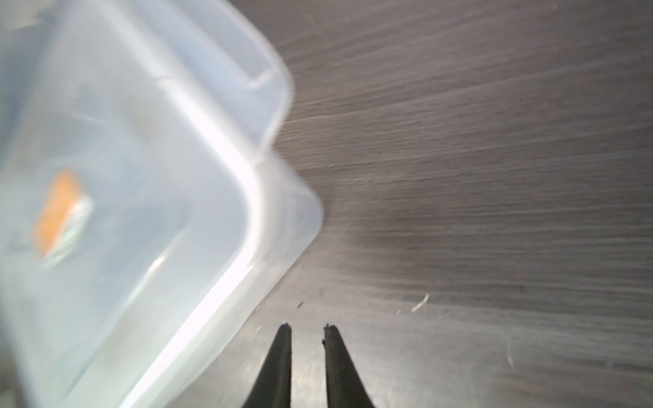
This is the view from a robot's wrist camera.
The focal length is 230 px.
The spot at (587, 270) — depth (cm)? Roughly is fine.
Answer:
10 cm
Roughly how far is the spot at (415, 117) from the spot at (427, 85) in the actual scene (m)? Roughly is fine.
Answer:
0.02 m
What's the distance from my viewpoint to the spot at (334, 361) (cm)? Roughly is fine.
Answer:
8 cm
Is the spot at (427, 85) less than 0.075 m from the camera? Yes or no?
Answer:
no
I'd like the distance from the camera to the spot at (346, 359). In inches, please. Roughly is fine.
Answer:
3 in
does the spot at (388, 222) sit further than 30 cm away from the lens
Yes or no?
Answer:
no
